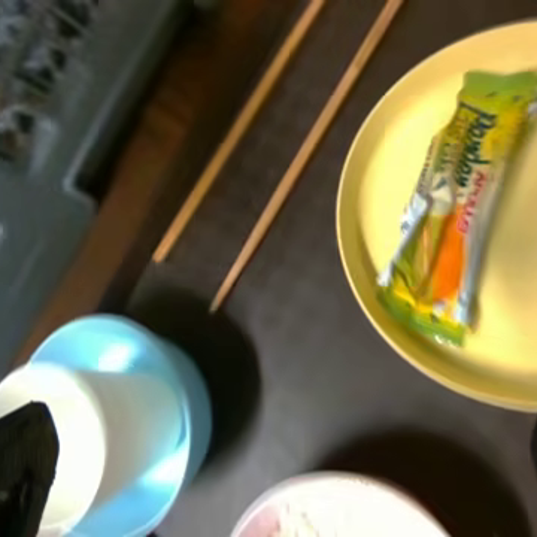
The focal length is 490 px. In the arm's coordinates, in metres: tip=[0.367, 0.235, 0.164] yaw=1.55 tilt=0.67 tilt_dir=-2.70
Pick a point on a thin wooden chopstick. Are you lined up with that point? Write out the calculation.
Thin wooden chopstick: at (376, 32)
Going straight down, the gripper lands at: (395, 383)
Gap right in the picture: about -0.003 m
Gap up in the picture: about 0.200 m
Picture right, in the arm's axes = (cos(yaw), sin(yaw)) = (cos(1.55), sin(1.55)) = (0.021, 1.000)
Picture up, in the arm's axes = (-sin(yaw), cos(yaw)) = (-1.000, 0.021)
Move = gap right * picture right + gap up * picture up = -0.003 * (0.021, 1.000) + 0.200 * (-1.000, 0.021) = (-0.200, 0.001) m
New position = tip + move = (0.367, 0.235) + (-0.200, 0.001) = (0.167, 0.236) m
Length of the move = sqrt((-0.200)^2 + 0.001^2) = 0.200 m
Lined up (within 0.02 m)? 0.200 >= 0.02, so no
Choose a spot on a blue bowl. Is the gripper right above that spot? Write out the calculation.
Blue bowl: at (102, 343)
Going straight down, the gripper lands at: (395, 383)
Gap right in the picture: about -0.157 m
Gap up in the picture: about 0.020 m
Picture right, in the arm's axes = (cos(yaw), sin(yaw)) = (cos(1.55), sin(1.55)) = (0.021, 1.000)
Picture up, in the arm's axes = (-sin(yaw), cos(yaw)) = (-1.000, 0.021)
Move = gap right * picture right + gap up * picture up = -0.157 * (0.021, 1.000) + 0.020 * (-1.000, 0.021) = (-0.023, -0.157) m
New position = tip + move = (0.367, 0.235) + (-0.023, -0.157) = (0.344, 0.078) m
Length of the move = sqrt((-0.023)^2 + (-0.157)^2) = 0.159 m
Lined up (within 0.02 m)? 0.159 >= 0.02, so no
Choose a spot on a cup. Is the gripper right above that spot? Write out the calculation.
Cup: at (115, 409)
Going straight down, the gripper lands at: (395, 383)
Gap right in the picture: about -0.118 m
Gap up in the picture: about -0.010 m
Picture right, in the arm's axes = (cos(yaw), sin(yaw)) = (cos(1.55), sin(1.55)) = (0.021, 1.000)
Picture up, in the arm's axes = (-sin(yaw), cos(yaw)) = (-1.000, 0.021)
Move = gap right * picture right + gap up * picture up = -0.118 * (0.021, 1.000) + (-0.010) * (-1.000, 0.021) = (0.008, -0.118) m
New position = tip + move = (0.367, 0.235) + (0.008, -0.118) = (0.375, 0.117) m
Length of the move = sqrt(0.008^2 + (-0.118)^2) = 0.118 m
Lined up (within 0.02 m)? 0.118 >= 0.02, so no
